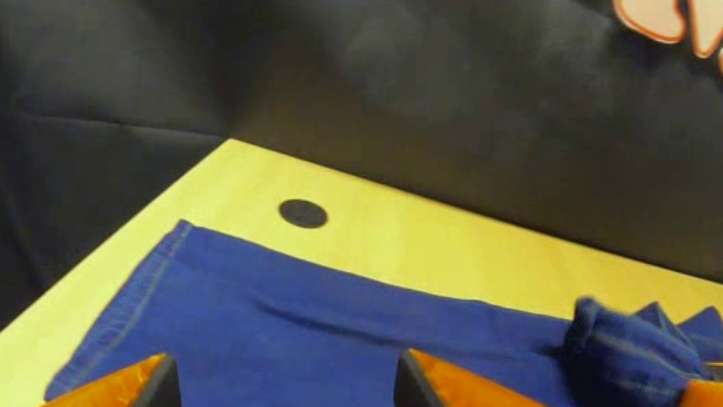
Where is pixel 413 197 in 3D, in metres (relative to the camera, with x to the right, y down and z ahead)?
(0.069, -0.009, 0.580)

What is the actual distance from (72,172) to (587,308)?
0.645 meters

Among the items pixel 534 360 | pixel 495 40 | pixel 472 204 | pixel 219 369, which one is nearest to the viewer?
pixel 219 369

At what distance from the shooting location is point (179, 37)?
0.471 m

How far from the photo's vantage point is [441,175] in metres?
0.565

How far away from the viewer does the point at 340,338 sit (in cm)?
31.0

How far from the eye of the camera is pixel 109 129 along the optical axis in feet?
1.671

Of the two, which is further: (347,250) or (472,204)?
(472,204)

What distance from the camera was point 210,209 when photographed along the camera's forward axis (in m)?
0.425

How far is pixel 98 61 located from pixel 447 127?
1.488ft

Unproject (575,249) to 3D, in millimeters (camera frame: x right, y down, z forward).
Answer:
(309, 77, 578)

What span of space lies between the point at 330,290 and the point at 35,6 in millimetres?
532

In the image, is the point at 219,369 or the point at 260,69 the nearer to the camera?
the point at 219,369

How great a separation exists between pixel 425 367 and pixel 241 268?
0.238 meters

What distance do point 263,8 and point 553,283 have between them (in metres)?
0.500

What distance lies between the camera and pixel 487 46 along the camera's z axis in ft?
1.512

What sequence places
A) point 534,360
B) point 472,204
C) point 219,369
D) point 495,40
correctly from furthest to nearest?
point 472,204 > point 495,40 > point 534,360 > point 219,369

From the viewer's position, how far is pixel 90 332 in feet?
0.780

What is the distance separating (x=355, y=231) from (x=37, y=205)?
18.91 inches

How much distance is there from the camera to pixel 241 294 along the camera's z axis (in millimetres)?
317

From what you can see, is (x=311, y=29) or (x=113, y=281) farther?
(x=311, y=29)

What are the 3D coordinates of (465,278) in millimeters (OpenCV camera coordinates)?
(110, 89, 447)

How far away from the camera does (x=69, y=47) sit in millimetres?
437
